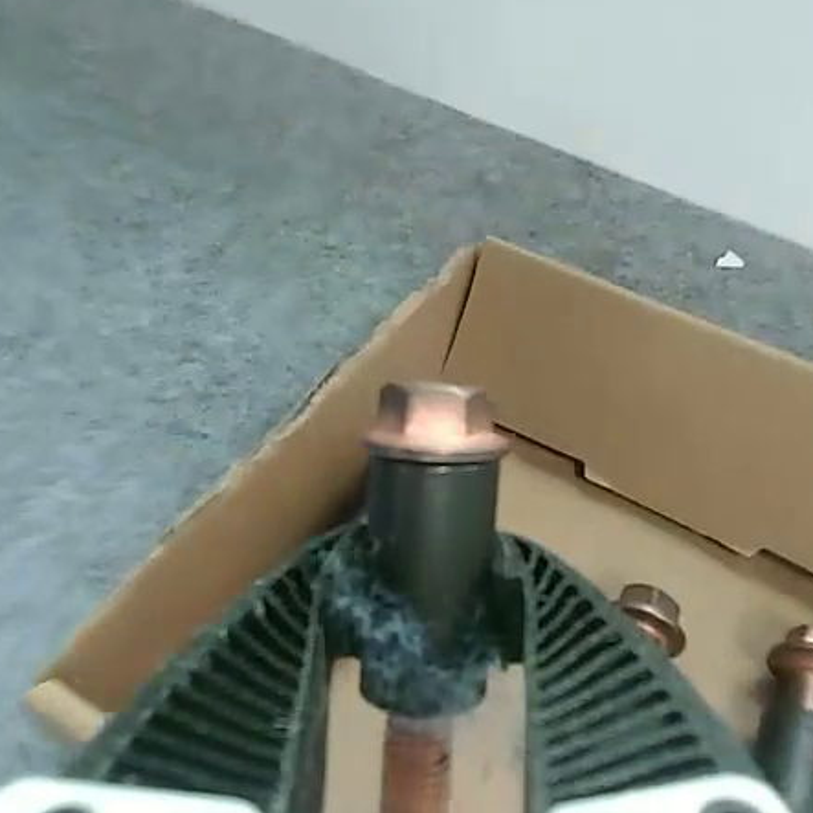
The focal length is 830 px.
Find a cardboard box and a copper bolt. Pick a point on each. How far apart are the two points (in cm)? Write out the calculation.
Cardboard box: at (696, 461), depth ≈ 21.3 cm
Copper bolt: at (646, 604), depth ≈ 18.6 cm
Difference across the image ≈ 3.5 cm
Depth difference = 21.3 - 18.6 = 2.7 cm
Total distance = sqrt(difference across the image^2 + depth difference^2) = sqrt(3.5^2 + 2.7^2) = 4.4 cm
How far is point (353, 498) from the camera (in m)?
0.212
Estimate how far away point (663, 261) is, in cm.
31.6
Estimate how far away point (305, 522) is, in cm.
19.8
